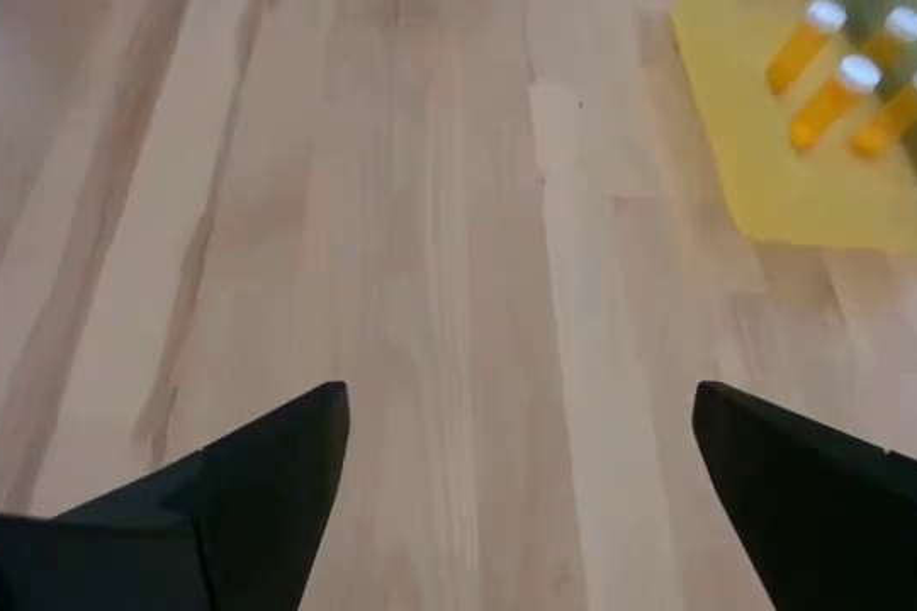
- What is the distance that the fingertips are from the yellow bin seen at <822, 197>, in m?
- 0.29 metres.
